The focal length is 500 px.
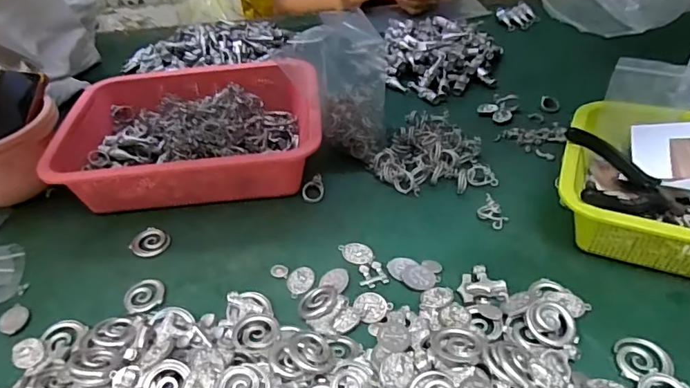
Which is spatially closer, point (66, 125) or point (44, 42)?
point (66, 125)

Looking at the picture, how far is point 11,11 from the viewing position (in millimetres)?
643

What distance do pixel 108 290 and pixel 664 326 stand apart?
0.489 meters

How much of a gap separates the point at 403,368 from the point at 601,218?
0.210 m

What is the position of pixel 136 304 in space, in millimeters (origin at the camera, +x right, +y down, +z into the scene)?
(-196, 104, 458)

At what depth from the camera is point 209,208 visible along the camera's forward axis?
0.564m

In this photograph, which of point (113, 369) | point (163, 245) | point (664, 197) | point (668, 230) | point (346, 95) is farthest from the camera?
point (346, 95)

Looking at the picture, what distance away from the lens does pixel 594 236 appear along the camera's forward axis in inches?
18.25

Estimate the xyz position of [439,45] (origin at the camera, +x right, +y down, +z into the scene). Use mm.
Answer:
(143, -227, 768)

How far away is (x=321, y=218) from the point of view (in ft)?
1.765

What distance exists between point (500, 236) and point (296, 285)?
0.690ft

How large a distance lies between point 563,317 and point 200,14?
5.207 feet

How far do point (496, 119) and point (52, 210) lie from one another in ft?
1.842

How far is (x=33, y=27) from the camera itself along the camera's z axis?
67.9cm

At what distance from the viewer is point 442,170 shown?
0.578m

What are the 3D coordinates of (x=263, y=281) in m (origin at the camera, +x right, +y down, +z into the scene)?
(-0.079, 0.084, 0.476)

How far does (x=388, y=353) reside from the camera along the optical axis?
1.242ft

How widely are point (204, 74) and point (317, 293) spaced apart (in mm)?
463

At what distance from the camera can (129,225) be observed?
1.756ft

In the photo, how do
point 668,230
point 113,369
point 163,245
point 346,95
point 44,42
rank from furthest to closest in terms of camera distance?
point 44,42 → point 346,95 → point 163,245 → point 668,230 → point 113,369

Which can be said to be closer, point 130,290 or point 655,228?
point 655,228

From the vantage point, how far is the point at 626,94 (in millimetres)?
521

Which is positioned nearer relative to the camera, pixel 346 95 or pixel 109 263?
pixel 109 263
